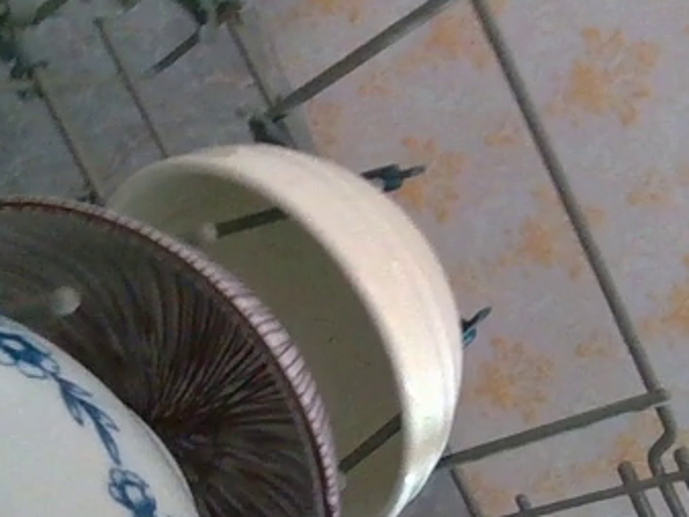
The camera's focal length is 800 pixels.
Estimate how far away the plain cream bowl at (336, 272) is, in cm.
19.8
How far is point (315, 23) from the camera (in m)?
0.538
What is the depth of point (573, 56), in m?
0.459
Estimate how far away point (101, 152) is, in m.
0.331
